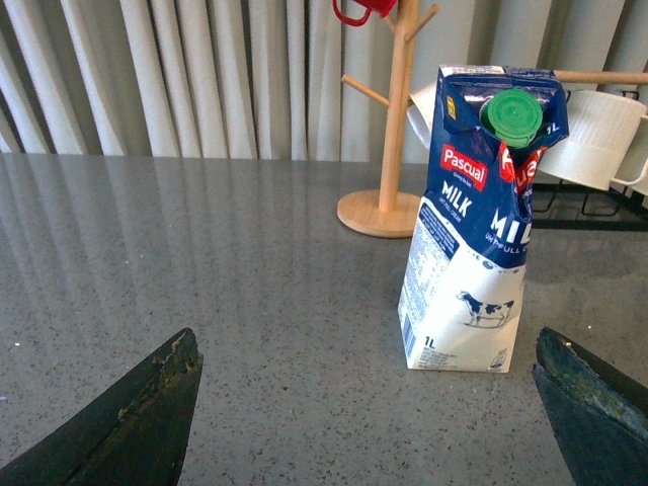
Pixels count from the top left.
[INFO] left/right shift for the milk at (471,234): 7.8 centimeters right
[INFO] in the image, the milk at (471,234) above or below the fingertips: above
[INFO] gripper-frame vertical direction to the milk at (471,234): down
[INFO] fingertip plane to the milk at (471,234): 13.2 centimeters
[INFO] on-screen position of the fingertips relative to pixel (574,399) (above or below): above
